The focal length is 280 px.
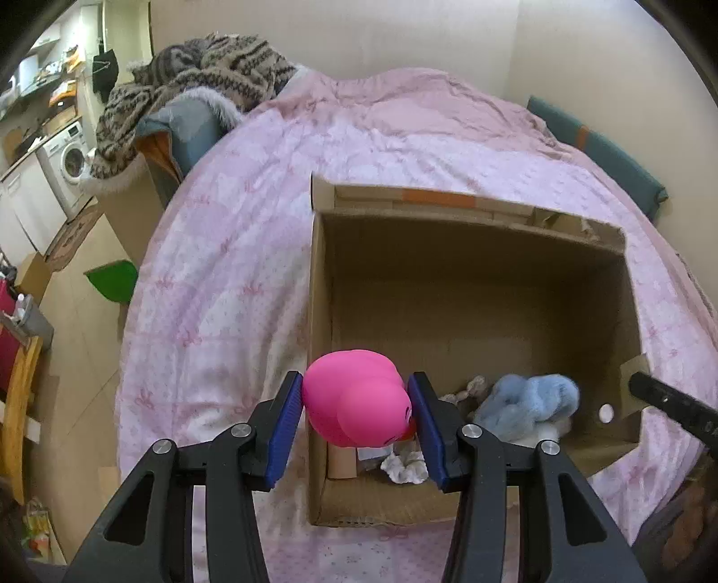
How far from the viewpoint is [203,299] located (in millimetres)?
279

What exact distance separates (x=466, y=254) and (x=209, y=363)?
10.02 inches

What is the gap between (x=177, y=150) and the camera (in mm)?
310

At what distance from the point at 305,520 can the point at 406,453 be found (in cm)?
10.1

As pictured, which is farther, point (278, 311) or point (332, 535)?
point (278, 311)

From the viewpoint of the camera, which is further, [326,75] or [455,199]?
[326,75]

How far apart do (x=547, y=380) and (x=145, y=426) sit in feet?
1.219

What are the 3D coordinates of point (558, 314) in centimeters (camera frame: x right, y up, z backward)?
(23.0, -1.1, -25.3)

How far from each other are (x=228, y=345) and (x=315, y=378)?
0.181 metres

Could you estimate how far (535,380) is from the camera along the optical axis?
0.175 m

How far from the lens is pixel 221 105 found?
15.82 inches

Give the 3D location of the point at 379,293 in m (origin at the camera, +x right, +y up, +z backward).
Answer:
(0.022, 0.010, -0.256)

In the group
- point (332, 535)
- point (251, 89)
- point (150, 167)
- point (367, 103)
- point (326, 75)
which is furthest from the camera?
point (326, 75)

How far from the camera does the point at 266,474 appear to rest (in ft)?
0.210

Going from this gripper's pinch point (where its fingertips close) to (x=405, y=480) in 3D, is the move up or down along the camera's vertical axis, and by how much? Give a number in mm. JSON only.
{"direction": "down", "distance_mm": 92}

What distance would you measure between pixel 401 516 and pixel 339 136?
28.28 inches

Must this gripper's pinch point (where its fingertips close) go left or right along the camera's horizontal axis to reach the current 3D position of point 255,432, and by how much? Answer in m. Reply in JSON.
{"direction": "left", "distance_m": 0.031}

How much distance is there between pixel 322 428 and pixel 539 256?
0.689ft

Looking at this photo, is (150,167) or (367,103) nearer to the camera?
(150,167)

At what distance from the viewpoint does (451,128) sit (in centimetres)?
81.9

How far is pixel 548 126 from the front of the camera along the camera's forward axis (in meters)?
0.909

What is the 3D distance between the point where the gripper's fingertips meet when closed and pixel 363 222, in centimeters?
9.3

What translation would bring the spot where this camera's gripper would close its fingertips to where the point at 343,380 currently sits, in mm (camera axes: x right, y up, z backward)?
(-5, 5, 24)

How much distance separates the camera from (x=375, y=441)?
9.2 cm

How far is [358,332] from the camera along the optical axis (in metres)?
0.246

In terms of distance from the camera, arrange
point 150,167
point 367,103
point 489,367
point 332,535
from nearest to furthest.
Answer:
1. point 332,535
2. point 489,367
3. point 150,167
4. point 367,103

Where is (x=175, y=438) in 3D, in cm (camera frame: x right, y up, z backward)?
(-18.1, -13.4, -21.0)
